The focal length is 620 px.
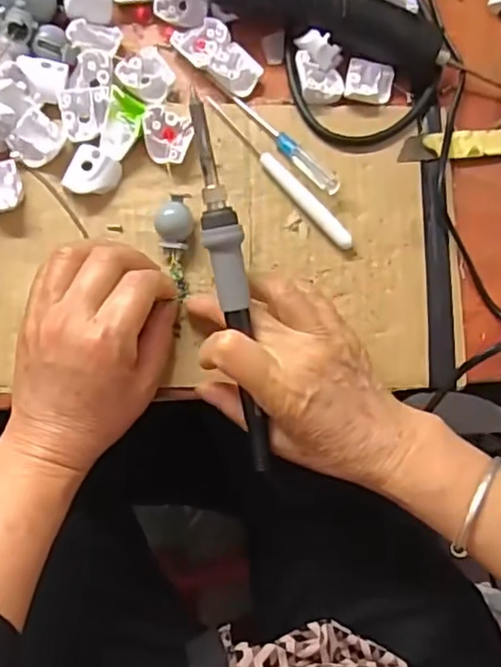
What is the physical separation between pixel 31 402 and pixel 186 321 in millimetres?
106

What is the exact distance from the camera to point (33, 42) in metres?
0.417

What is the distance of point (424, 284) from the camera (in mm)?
405

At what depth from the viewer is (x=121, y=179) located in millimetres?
417

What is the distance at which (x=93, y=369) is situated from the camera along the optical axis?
33.1 centimetres

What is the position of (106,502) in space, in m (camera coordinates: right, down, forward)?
(-0.104, 0.122, 0.447)

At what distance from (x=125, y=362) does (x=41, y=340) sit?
0.049 meters

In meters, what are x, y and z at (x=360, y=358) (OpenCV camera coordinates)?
(0.064, 0.015, 0.362)

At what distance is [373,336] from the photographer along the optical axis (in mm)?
395

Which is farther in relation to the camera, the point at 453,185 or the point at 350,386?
the point at 453,185

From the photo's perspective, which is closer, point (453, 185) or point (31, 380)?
point (31, 380)

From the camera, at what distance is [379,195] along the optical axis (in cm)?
41.7

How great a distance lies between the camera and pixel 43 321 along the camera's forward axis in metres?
0.343

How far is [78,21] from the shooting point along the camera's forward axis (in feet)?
1.386

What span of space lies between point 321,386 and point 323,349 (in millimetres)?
22

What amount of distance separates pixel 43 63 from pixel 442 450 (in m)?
0.350

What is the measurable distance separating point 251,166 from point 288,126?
41mm

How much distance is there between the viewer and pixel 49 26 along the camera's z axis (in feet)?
1.382

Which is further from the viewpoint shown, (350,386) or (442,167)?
(442,167)

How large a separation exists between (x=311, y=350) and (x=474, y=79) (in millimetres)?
240

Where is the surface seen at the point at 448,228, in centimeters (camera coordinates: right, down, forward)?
(13.1, -6.9, 41.3)
